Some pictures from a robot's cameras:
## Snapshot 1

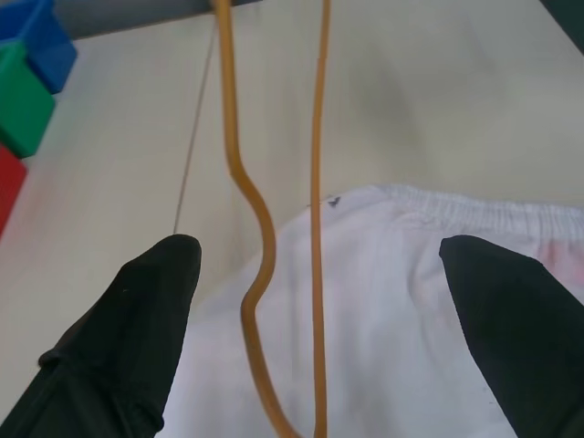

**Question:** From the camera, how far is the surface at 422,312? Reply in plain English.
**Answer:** Relative to the camera, the surface at 422,312 sits at a depth of 22.4 centimeters.

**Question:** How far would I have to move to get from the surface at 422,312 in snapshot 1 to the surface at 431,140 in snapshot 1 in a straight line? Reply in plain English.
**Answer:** The estimated distance from the surface at 431,140 in snapshot 1 to the surface at 422,312 in snapshot 1 is 16.1 centimeters.

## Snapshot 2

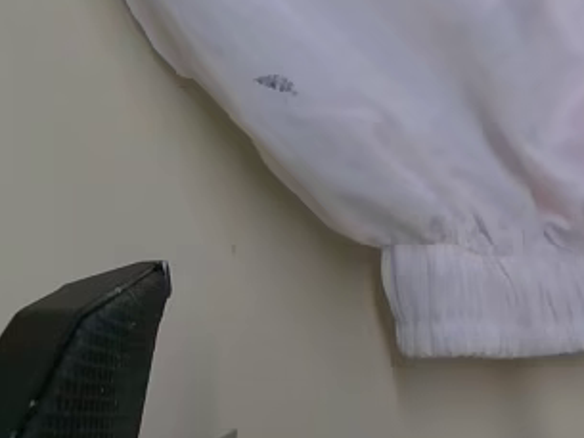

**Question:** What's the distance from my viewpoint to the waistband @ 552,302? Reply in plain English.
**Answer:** The distance from the camera to the waistband @ 552,302 is 16.9 centimeters.

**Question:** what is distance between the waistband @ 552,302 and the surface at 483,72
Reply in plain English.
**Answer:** The distance separating the waistband @ 552,302 and the surface at 483,72 is roughly 5.9 centimeters.

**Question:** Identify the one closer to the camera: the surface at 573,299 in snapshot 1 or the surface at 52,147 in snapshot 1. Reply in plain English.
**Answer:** Weighing the surface at 573,299 in snapshot 1 against the surface at 52,147 in snapshot 1 for camera distance, the nearer is the surface at 573,299 in snapshot 1.

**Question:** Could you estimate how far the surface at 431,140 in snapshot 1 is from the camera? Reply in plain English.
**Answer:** The surface at 431,140 in snapshot 1 appears at a camera distance of 31.3 centimeters.

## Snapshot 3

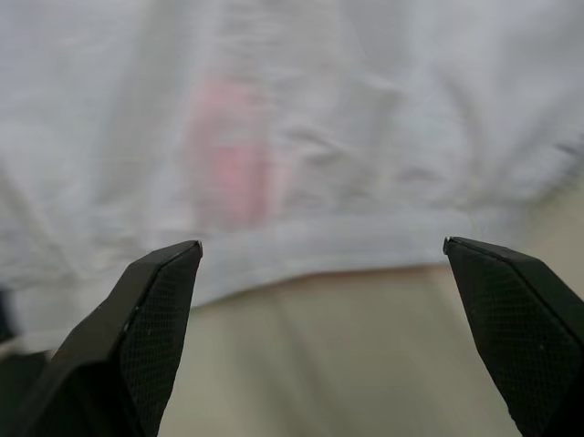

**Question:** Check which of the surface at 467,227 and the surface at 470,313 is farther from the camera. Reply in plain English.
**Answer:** Of the pair the surface at 467,227 and the surface at 470,313, the one farther out is the surface at 467,227.

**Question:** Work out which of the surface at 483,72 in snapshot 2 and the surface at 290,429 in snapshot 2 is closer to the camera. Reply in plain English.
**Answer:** Comparing how far the surface at 483,72 in snapshot 2 and the surface at 290,429 in snapshot 2 are from the camera, the nearer is the surface at 290,429 in snapshot 2.

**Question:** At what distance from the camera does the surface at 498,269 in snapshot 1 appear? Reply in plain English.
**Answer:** The surface at 498,269 in snapshot 1 sits 7.8 centimeters from the camera.

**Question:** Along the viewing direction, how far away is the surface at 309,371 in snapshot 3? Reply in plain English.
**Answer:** The distance between the camera and the surface at 309,371 in snapshot 3 comes out to 16.1 centimeters.

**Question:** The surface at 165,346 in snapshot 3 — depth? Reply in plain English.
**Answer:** The surface at 165,346 in snapshot 3 sits 7.3 centimeters from the camera.

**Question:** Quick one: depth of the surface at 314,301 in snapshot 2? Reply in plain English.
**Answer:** The depth of the surface at 314,301 in snapshot 2 is 16.9 centimeters.

